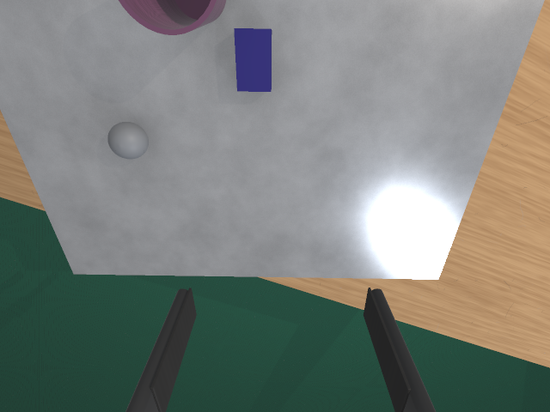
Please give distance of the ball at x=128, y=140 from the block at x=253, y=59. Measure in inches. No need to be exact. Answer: ~5 in
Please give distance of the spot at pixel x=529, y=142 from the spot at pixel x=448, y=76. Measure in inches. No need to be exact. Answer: ~5 in
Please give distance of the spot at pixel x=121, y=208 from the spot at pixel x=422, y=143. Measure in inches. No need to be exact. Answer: ~13 in
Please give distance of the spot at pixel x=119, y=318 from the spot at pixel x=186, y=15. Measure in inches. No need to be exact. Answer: ~78 in
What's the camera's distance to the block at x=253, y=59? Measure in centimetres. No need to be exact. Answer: ~24 cm
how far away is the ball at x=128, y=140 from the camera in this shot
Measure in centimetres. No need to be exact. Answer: ~26 cm
